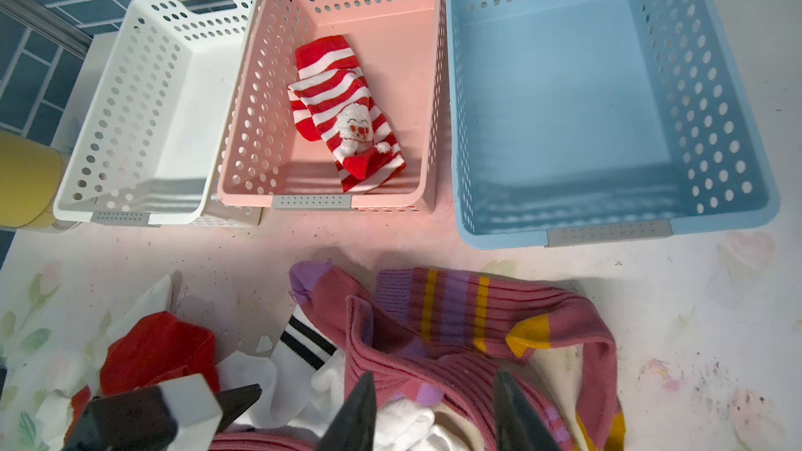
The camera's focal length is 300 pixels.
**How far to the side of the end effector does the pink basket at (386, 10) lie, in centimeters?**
left by 5.9

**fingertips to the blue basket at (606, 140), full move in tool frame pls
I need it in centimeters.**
right by 18.6, then up by 1.3, then forward by 24.7

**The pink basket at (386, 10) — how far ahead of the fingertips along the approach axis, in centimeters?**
41.9

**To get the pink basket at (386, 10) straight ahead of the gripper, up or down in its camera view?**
up

